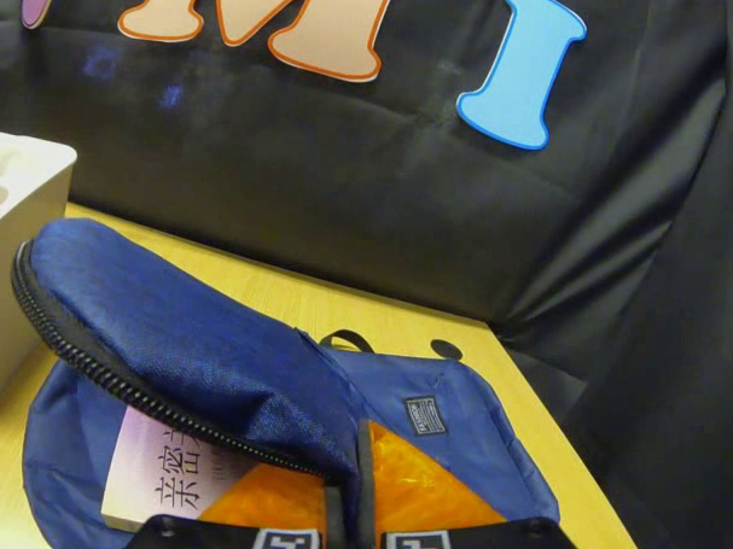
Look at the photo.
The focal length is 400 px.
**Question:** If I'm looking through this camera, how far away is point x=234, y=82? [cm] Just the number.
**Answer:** 42.8

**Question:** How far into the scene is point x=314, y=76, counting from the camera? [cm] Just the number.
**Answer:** 43.6

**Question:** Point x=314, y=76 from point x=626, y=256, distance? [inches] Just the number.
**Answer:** 26.0

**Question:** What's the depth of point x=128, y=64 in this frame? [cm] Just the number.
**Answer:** 38.7

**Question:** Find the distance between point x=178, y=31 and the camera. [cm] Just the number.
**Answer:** 37.0

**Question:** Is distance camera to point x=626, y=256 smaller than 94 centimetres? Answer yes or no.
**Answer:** Yes

